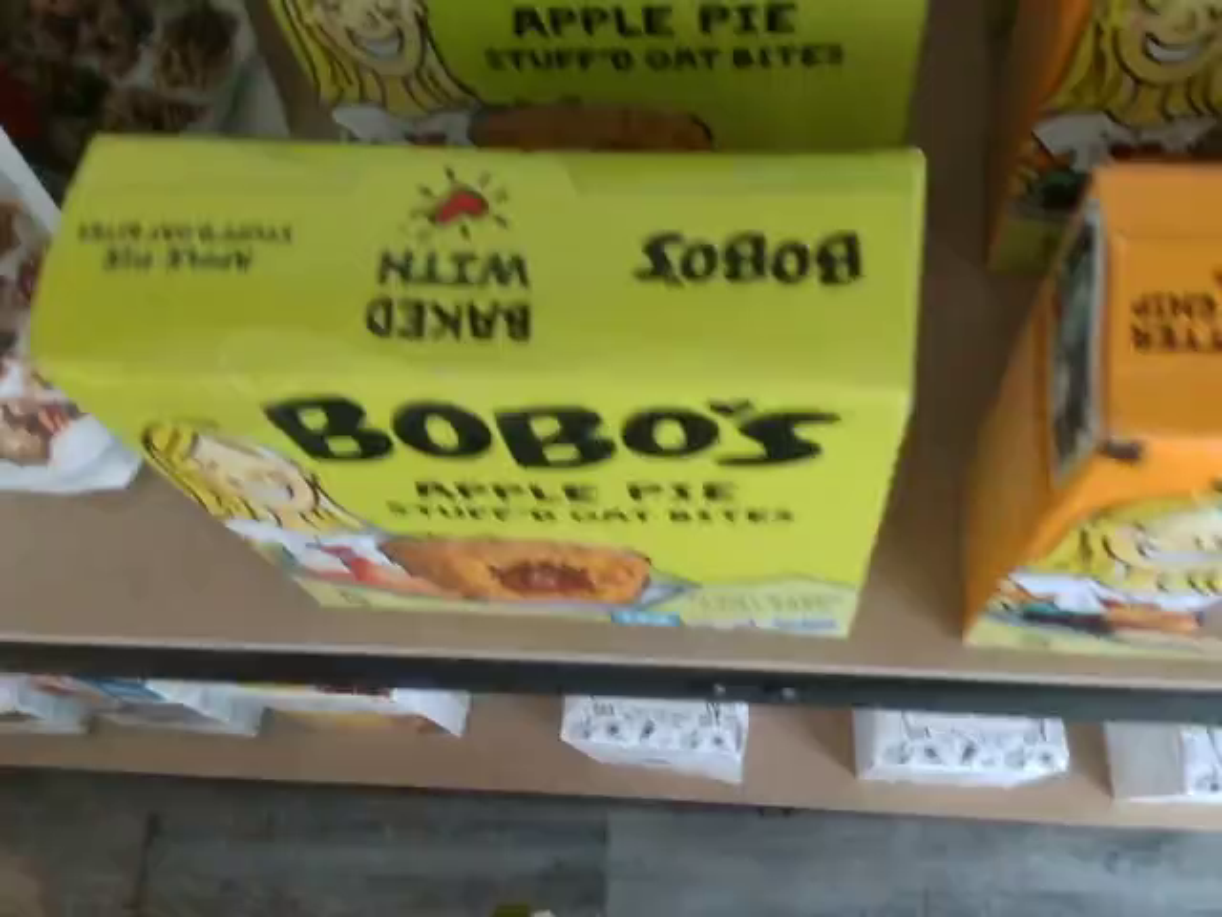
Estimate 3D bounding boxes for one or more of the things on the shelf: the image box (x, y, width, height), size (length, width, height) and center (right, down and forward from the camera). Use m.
yellow-green snack box: [32, 139, 892, 495]; [0.151, 0.060, 0.153]; [-0.016, -0.003, 0.269] m

